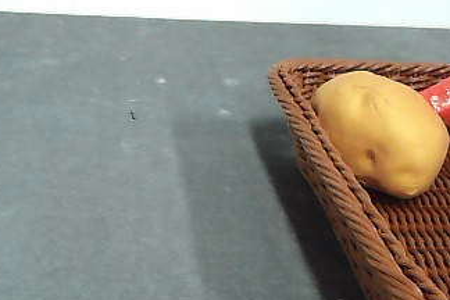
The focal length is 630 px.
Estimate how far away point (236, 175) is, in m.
0.427
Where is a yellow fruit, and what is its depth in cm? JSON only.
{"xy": [389, 135], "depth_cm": 36.2}
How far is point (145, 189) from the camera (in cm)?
40.6
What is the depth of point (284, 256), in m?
0.355
